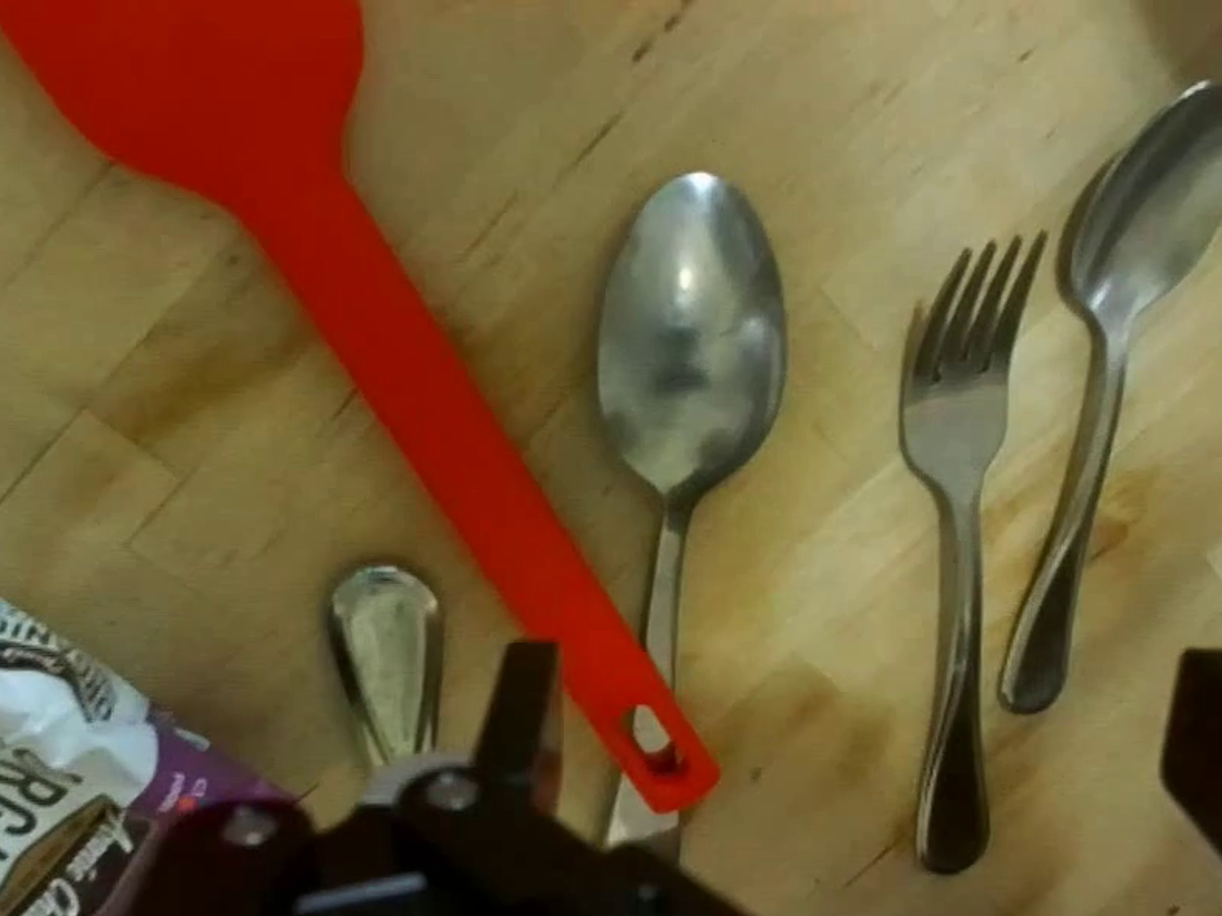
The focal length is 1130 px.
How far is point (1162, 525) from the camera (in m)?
0.303
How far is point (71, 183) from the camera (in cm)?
20.3
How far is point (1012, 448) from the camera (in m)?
0.280
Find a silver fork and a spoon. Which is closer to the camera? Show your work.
Silver fork: at (950, 391), depth ≈ 26.5 cm
Spoon: at (689, 326), depth ≈ 23.0 cm
Compare the depths: 23.0 < 26.5
Closer: spoon
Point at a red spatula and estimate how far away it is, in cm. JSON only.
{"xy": [201, 87], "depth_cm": 19.6}
